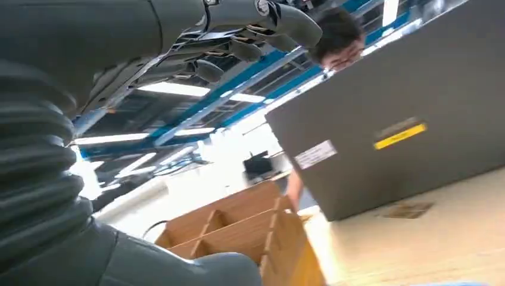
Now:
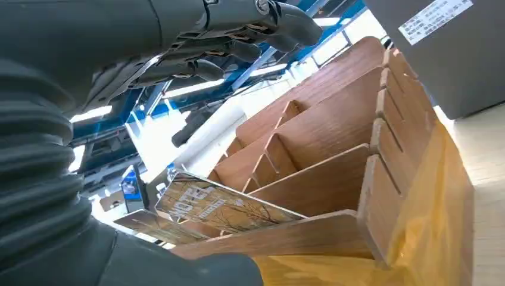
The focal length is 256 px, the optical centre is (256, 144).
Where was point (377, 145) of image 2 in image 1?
[261, 278]
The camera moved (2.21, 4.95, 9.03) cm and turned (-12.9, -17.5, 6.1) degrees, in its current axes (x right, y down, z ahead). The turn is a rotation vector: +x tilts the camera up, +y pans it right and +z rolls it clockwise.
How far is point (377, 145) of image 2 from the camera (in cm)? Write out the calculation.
Match in image 1: (261, 278)
Lens distortion: small
Corrected for the turn = (261, 278) rotated by (12.9, 17.5, -6.1) degrees = (350, 211)
Disparity in y = 211 - 145 = 66 px
Pixels from centre = 211 - 144 = 67 px
Depth = (focal length * move down - pixels from centre * move ahead) / disparity = (256 * 4.95 - 67 * 9.03) / 66 = (1267.2 - 605.01) / 66 = 662.19 / 66 = 10.0 cm
